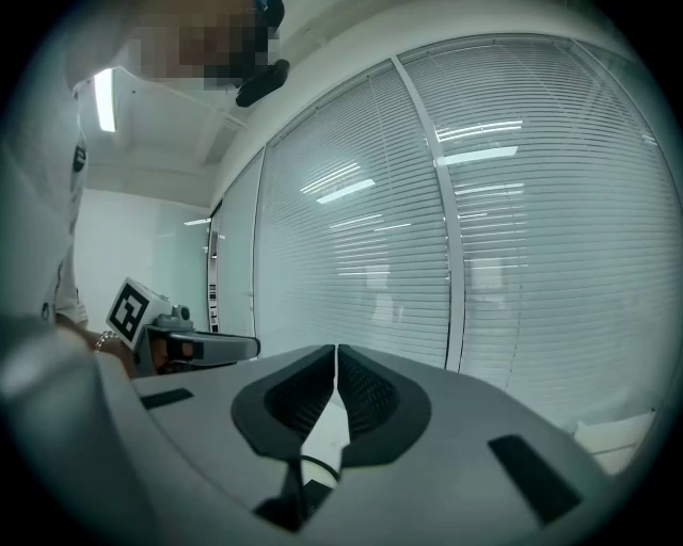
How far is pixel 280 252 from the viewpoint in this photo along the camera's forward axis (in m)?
0.839

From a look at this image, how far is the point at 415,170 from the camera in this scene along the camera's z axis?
43.8cm

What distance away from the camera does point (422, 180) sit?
42.8cm

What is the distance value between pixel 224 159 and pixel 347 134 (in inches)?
112.66

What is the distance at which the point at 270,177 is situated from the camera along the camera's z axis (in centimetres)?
97.2

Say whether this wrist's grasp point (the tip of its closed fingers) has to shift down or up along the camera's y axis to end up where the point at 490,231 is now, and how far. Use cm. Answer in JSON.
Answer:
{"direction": "up", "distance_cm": 15.2}

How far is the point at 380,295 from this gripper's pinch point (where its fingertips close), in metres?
0.422

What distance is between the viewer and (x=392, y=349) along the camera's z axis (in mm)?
474

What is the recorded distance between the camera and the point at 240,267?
117.2cm

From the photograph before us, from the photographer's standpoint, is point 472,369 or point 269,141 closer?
point 472,369

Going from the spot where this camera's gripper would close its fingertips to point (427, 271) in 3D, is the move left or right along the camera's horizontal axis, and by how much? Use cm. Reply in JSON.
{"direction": "right", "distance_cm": 24.7}

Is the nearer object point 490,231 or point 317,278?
point 490,231

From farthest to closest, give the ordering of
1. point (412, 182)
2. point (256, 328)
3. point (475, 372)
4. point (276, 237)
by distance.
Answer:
point (256, 328), point (276, 237), point (412, 182), point (475, 372)

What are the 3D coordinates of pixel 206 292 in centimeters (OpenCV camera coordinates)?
(-234.4, 38.9, 229.2)

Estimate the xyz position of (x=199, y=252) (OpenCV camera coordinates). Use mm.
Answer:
(-2447, -310, 2216)

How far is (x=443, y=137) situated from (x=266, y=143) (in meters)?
1.344

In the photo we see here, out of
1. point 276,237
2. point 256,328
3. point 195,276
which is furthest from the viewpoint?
point 195,276

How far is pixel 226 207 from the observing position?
1591 mm

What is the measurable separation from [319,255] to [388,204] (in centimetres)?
33.8

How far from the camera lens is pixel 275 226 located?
2.876 feet

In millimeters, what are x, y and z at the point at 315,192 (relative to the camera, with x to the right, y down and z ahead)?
(-124, -359, 696)

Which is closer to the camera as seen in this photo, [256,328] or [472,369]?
[472,369]

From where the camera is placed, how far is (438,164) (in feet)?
1.276

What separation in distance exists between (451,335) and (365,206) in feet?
1.575

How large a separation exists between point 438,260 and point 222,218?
223.6cm

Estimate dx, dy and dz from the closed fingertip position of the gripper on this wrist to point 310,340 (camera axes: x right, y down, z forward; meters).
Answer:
(-0.138, 0.264, 0.577)

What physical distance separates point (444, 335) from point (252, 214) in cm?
132.8
